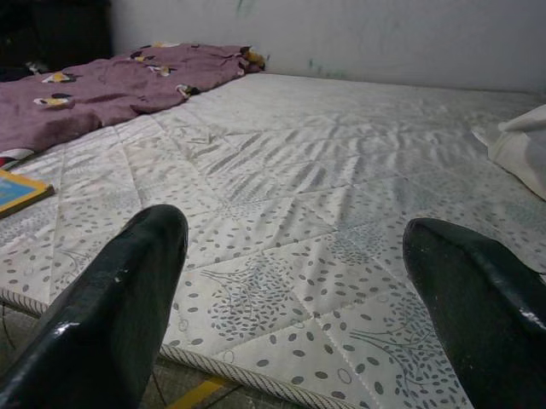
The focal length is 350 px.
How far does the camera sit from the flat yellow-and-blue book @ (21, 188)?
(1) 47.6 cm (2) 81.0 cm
1
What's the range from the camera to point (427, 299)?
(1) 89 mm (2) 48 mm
1
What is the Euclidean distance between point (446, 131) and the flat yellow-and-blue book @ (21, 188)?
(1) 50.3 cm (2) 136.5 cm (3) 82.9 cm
3
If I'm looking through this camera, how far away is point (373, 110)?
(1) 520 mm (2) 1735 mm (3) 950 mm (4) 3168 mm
3
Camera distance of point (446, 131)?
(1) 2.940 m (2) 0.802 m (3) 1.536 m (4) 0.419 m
2
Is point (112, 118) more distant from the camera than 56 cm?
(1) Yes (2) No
1
